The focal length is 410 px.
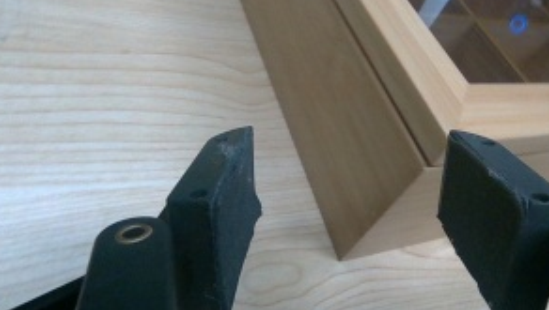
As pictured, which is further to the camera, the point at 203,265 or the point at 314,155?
the point at 314,155

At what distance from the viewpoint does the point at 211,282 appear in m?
0.08

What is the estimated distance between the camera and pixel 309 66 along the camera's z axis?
192mm

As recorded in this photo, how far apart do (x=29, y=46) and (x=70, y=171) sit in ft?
0.26

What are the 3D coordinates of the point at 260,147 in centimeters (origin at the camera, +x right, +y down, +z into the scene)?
(-0.7, -0.4, 20.7)

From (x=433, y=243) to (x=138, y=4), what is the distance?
21.4cm

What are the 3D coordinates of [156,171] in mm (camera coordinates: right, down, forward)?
(-51, 7, 185)

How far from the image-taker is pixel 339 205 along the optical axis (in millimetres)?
176

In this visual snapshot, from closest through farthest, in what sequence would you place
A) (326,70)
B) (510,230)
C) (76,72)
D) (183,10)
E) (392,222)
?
(510,230), (392,222), (326,70), (76,72), (183,10)

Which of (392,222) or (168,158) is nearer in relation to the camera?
(392,222)

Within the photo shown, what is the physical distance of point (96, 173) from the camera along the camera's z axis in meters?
0.18

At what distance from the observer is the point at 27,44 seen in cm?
21.0

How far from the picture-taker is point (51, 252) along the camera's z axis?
15.6cm

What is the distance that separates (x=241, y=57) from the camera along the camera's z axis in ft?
0.80

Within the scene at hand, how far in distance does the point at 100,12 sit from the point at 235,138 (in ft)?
0.60

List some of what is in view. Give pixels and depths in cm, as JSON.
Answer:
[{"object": "box", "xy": [365, 111], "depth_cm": 15.0}]

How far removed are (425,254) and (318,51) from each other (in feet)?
0.36

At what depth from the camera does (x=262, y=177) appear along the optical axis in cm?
19.7
